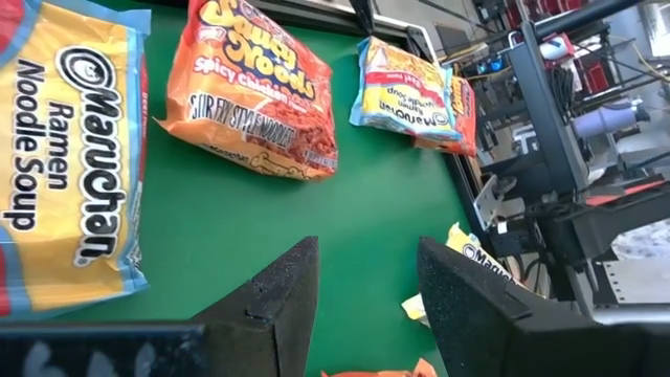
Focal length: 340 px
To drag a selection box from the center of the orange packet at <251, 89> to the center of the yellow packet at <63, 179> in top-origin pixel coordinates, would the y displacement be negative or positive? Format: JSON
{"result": "positive"}
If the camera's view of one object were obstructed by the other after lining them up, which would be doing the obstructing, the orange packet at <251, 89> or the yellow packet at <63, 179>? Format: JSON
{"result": "the yellow packet"}
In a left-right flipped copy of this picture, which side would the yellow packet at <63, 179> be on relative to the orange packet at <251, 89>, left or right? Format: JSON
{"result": "right"}
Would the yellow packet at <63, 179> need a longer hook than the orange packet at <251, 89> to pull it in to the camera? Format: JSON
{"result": "no"}
